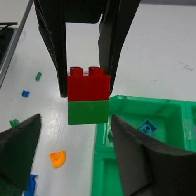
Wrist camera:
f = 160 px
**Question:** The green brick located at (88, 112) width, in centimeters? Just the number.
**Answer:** 1.9

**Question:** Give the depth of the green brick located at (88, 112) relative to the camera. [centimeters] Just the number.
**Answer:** 12.6

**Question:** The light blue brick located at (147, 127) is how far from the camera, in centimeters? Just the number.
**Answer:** 38.2

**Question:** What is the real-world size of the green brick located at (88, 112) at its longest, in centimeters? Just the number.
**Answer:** 3.2

